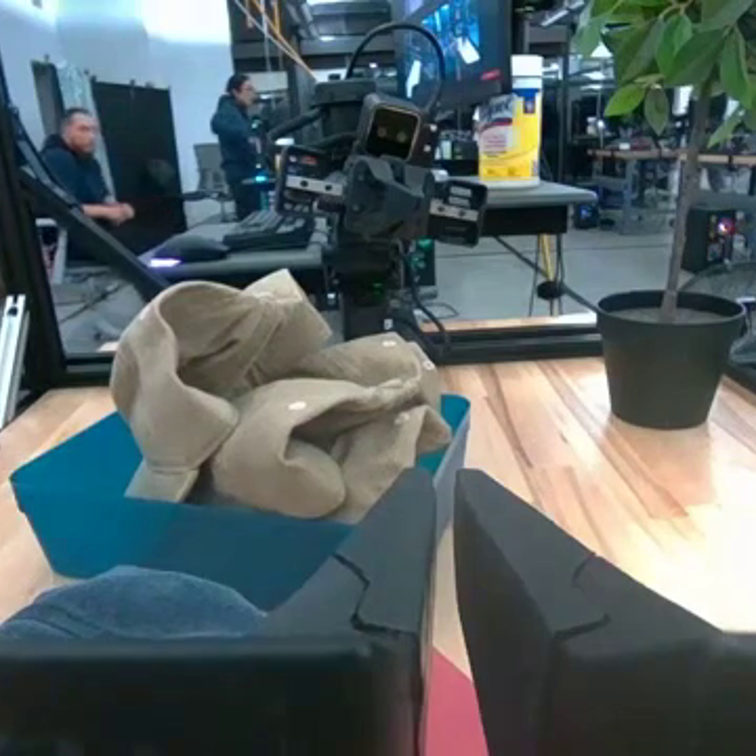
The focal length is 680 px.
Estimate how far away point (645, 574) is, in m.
0.400
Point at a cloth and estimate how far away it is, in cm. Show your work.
Position in the image: (137, 605)
Opposite edges: (32, 603), (248, 603)
Size in the image = 248 - 32 = 216 px
Physical size ≈ 5.9 cm
Depth = focal length · physical size / size in the image = 680 · 5.9 / 216 = 18.6 cm
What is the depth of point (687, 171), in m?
0.534
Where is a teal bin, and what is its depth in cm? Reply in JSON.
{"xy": [248, 549], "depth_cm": 36.5}
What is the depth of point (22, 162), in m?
0.696
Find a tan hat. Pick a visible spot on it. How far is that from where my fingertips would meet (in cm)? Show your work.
Where the fingertips would meet: pixel (446, 499), depth ≈ 10.9 cm
Tan hat: pixel (183, 421), depth ≈ 33.9 cm
Forward = object depth - fingertip depth = 33.9 - 10.9 = 23.0 cm
Right of the fingertips ≈ -10.9 cm
Down from the fingertips ≈ 0.0 cm
Distance = √(forward² + right² + down²) = √(23.0² + (-10.9)² + 0.0²) = 25.5 cm
